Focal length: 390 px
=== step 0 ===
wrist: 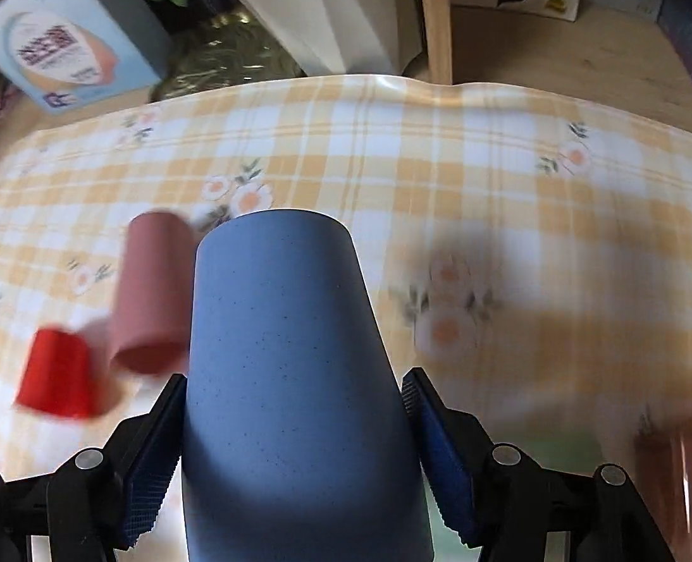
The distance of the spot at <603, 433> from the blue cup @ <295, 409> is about 22.0 cm.
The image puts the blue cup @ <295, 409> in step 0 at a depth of 8.0 cm.
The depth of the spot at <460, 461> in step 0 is 7.3 cm.
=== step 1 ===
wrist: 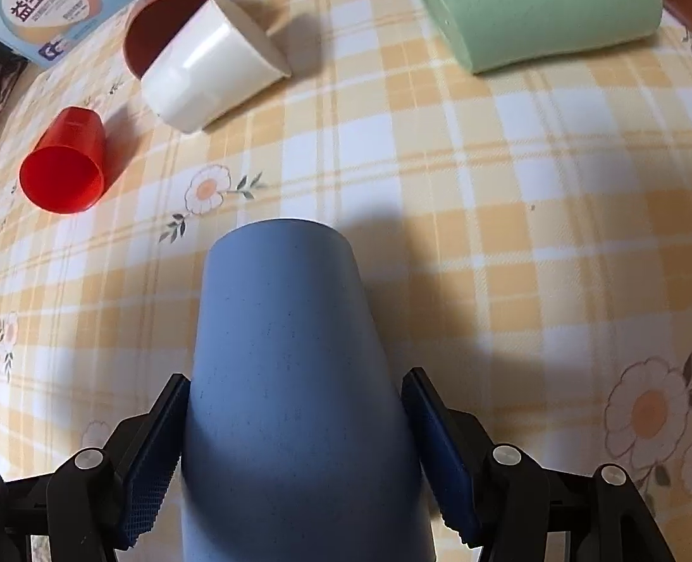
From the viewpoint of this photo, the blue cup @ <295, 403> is 8.0 cm away.
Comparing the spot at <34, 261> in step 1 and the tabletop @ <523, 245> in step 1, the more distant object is the spot at <34, 261> in step 1.
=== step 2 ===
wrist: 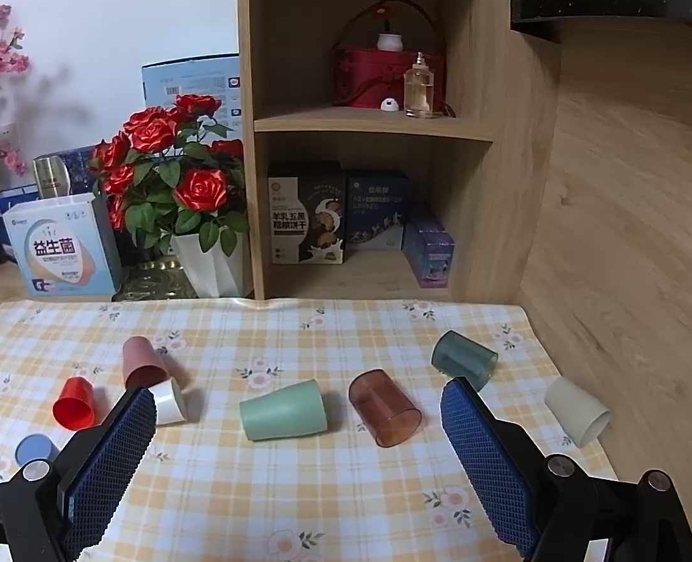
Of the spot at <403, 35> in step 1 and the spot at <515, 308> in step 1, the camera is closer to the spot at <515, 308> in step 1.
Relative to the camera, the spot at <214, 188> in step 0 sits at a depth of 31.0 cm.
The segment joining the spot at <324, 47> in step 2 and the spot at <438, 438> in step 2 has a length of 84.0 cm.
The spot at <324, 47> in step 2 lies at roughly 80.3 cm from the camera.
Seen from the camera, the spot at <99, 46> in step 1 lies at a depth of 34.6 cm.
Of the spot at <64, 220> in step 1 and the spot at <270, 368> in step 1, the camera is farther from the spot at <64, 220> in step 1.
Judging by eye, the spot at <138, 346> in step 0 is 20.7 cm from the camera.
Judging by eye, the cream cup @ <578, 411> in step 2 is 48.3 cm from the camera.
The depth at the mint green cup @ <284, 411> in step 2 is 46.7 cm.
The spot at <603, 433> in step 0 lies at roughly 19.4 cm from the camera.
